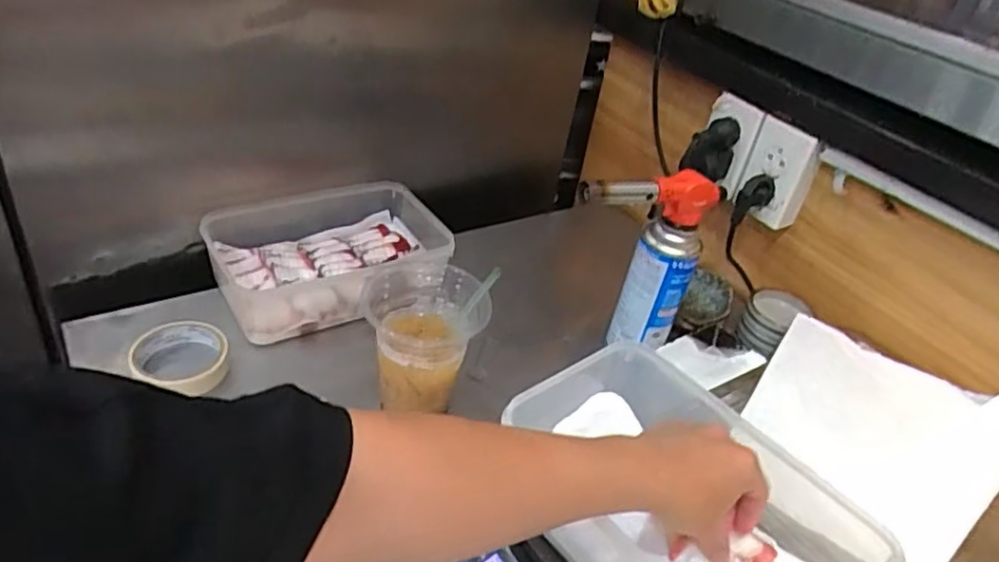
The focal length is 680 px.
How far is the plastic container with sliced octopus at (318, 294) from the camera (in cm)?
77.6
